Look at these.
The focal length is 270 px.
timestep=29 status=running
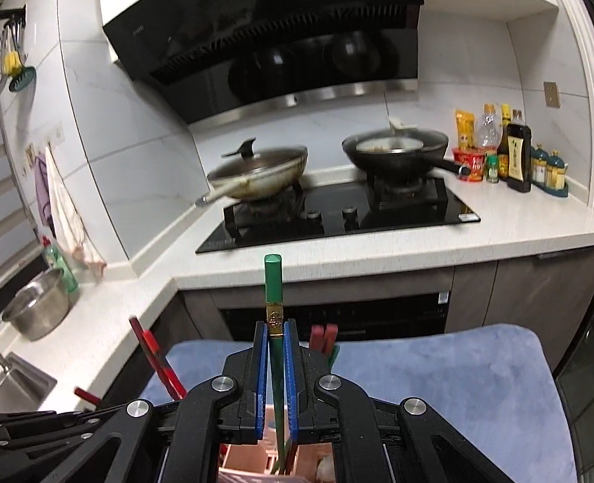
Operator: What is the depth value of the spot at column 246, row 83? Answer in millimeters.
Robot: 834mm.
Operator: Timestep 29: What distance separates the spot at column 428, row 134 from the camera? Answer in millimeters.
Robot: 706mm.
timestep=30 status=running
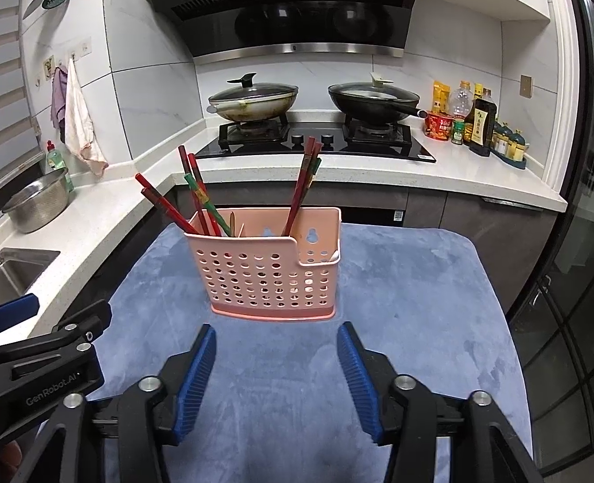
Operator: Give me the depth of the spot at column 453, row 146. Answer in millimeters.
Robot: 913mm.
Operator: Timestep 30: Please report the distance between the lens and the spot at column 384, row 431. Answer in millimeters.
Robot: 61mm.
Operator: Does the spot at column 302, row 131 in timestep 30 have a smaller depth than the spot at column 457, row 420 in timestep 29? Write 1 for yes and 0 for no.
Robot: 0
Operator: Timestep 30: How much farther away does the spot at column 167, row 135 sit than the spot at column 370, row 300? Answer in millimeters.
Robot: 510mm.
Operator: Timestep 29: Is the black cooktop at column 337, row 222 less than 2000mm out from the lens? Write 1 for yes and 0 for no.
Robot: 1
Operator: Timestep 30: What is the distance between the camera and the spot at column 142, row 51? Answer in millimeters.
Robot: 660mm.
